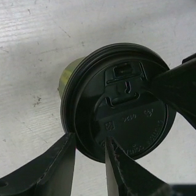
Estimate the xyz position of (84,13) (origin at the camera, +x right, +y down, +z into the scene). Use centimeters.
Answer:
(-1.4, -9.1, 26.4)

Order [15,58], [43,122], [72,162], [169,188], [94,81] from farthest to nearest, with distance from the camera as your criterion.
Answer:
[43,122], [15,58], [94,81], [72,162], [169,188]

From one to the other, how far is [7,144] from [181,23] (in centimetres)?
25.4

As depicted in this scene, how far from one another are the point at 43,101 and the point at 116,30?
115 millimetres

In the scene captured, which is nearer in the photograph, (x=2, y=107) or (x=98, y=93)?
(x=98, y=93)

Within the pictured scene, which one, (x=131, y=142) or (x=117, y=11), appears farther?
(x=117, y=11)

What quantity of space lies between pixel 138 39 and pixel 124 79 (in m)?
0.142

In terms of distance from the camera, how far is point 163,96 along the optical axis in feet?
0.509

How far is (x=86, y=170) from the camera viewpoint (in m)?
0.303

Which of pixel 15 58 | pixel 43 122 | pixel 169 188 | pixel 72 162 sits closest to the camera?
pixel 169 188

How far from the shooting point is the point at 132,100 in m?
0.168

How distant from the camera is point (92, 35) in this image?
271mm

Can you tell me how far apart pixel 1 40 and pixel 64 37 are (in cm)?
6.4

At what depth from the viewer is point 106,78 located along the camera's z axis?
0.523 feet

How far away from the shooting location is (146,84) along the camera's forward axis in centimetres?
16.8

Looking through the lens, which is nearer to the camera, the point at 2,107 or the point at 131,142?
the point at 131,142

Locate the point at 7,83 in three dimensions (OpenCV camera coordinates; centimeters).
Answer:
(-9.5, -1.5, 25.3)

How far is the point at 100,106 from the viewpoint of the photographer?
0.162 m

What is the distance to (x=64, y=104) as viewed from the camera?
6.45 inches

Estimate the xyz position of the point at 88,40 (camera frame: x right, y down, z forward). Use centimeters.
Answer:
(-1.1, -6.3, 27.1)

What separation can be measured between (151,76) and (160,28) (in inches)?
5.90

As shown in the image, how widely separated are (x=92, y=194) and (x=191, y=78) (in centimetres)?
23.8

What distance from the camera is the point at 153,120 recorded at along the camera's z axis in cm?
17.7
